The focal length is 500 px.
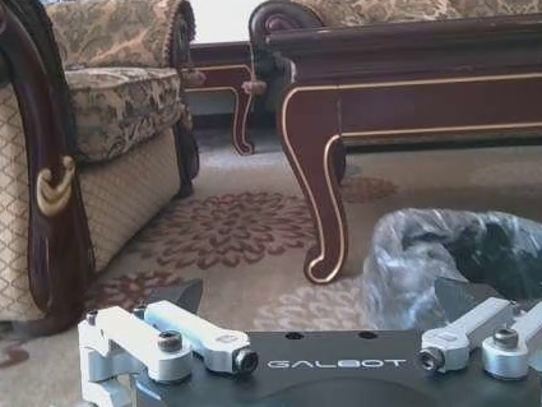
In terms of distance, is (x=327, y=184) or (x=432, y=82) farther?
(x=327, y=184)

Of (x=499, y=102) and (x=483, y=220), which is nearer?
(x=483, y=220)

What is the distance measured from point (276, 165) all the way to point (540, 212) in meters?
1.042

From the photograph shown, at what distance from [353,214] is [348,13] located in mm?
1115

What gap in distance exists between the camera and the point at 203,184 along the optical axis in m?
1.874

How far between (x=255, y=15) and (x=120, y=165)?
1097 mm

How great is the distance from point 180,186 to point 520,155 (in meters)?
1.311

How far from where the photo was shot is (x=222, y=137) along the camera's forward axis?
2762mm

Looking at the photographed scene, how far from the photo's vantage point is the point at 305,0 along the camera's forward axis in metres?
2.100

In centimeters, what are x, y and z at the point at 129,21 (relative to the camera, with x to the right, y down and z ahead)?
(-43.6, -56.5, 153.7)

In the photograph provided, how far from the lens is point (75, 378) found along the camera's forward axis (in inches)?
31.95

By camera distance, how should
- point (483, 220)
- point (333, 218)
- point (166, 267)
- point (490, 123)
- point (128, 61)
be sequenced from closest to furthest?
1. point (483, 220)
2. point (490, 123)
3. point (333, 218)
4. point (166, 267)
5. point (128, 61)

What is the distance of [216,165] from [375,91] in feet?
4.263

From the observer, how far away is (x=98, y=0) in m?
1.592

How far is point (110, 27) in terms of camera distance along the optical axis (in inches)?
60.58

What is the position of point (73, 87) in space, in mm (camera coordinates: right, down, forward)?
(-388, -229, 992)

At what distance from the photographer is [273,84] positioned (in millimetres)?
2354

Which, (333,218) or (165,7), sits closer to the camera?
(333,218)

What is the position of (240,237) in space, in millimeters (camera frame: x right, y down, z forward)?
(-79, 90, 1349)

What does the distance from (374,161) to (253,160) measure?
0.530 meters

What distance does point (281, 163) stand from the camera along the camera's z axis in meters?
2.087

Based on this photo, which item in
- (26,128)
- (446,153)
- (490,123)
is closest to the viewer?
(26,128)

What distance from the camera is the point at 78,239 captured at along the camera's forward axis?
97.6 centimetres
